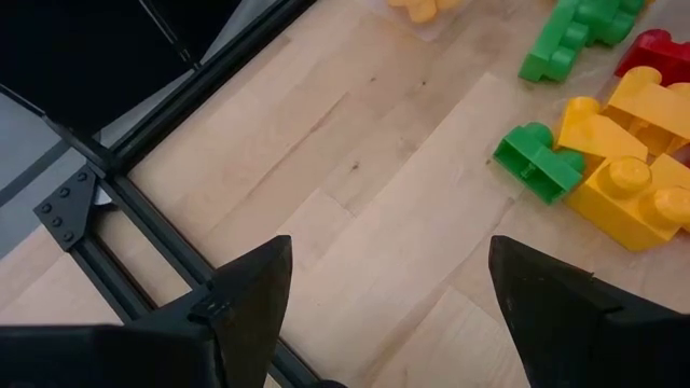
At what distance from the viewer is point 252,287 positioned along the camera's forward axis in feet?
0.254

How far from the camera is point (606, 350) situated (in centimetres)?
6.1

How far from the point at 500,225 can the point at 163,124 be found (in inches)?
13.16

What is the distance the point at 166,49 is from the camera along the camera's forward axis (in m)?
1.334

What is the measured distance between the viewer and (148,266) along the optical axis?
0.306 meters

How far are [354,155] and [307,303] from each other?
137mm

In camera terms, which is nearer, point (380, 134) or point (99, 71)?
point (380, 134)

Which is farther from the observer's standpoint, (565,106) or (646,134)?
(565,106)

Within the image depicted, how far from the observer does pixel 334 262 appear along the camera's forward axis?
0.293 m

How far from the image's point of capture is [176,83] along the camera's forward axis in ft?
4.772

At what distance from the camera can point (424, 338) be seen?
0.265 m

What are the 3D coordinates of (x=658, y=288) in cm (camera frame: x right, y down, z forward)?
(23.3, 6.8, 25.9)

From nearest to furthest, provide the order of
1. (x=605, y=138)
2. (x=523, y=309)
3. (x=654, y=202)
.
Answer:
1. (x=523, y=309)
2. (x=654, y=202)
3. (x=605, y=138)

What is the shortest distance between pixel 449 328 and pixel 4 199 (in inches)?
72.45

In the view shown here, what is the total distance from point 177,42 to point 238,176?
1.293 metres

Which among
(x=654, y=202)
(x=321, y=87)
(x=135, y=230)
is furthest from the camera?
(x=321, y=87)

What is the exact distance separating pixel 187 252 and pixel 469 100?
0.290 m

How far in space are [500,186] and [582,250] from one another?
7.9 centimetres

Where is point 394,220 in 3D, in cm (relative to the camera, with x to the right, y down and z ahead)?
(3.9, 2.0, 30.0)

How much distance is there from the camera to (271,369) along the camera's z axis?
25.5 centimetres

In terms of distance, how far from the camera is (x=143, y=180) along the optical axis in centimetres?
34.3

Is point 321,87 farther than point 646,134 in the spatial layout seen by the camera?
Yes

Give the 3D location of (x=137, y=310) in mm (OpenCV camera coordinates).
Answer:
(-169, 91, 278)
